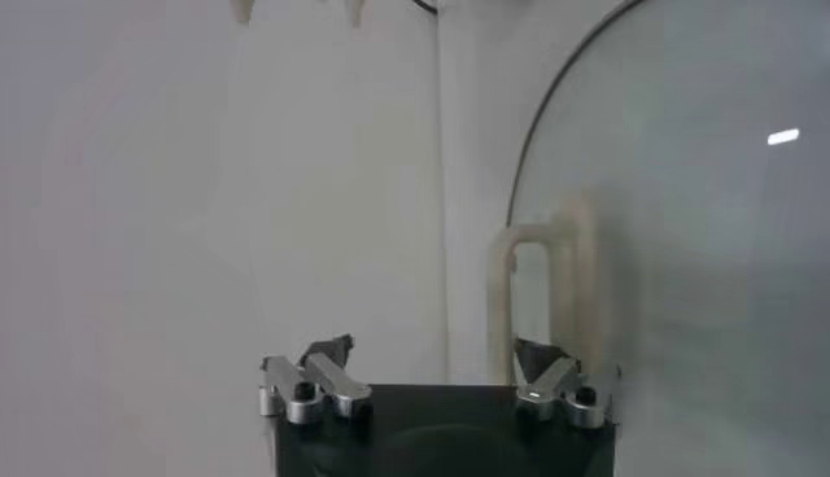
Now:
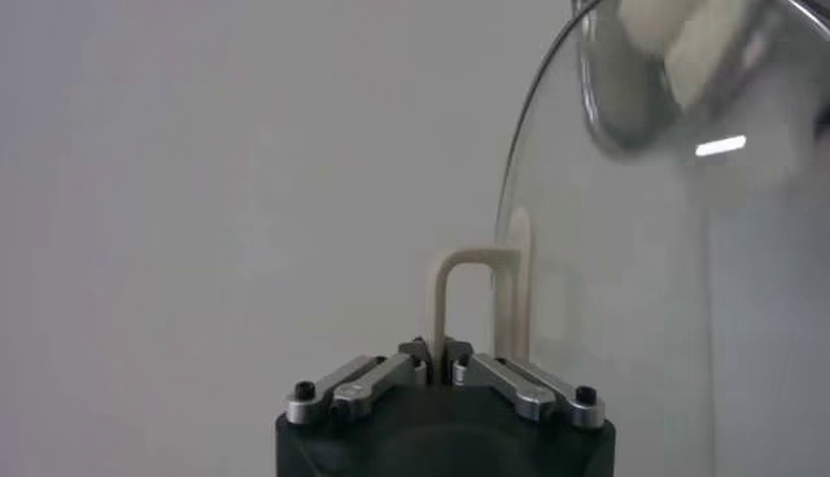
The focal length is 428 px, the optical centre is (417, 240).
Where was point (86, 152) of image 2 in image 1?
out of view
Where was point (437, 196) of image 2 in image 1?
[158, 98]
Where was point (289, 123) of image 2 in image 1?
out of view
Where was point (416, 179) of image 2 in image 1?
[133, 78]
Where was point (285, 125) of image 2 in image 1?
out of view
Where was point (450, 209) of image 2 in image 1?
[173, 112]
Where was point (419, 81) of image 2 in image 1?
out of view
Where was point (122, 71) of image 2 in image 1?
out of view
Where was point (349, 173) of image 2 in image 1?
[46, 68]
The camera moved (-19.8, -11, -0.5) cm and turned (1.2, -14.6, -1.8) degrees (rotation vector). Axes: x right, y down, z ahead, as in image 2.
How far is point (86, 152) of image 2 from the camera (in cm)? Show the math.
In image 1: out of view, so can't triangulate
Estimated depth ≈ 67.3 cm
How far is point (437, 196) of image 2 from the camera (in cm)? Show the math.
In image 1: (158, 98)
Lens distortion: small
Corrected for the turn = (158, 98) rotated by (-1.2, 14.6, 1.8) degrees = (294, 117)
Parallax in x = 294 - 437 = -143 px
Pixels from centre = 294 - 417 = -123 px
Depth = (focal length * move right - pixels from centre * move ahead) / parallax = (428 * (-19.8) - (-123) * (-0.5)) / (-143) = (-8474.4 - 61.5) / (-143) = -8535.9 / (-143) = 59.7 cm
